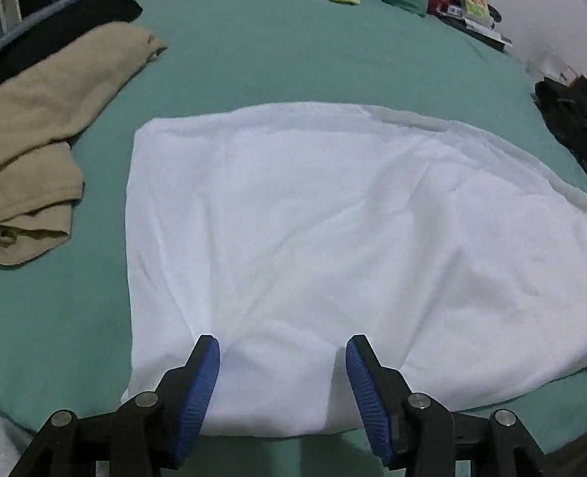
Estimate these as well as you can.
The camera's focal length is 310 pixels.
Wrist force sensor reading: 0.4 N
(1) At what distance from the camera does the green bed at (287, 52) appear? Roughly is fine.
Solution: 329 millimeters
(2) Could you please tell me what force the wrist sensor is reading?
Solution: The wrist force sensor is reading 0.4 N.
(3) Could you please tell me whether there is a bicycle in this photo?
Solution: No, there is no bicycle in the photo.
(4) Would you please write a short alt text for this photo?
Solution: A robot gripper reaches towards a piece of white fabric spread on a green surface, with other cloth items around the edges.
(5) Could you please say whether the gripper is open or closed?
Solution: The gripper is open, with a gap between its two fingers.
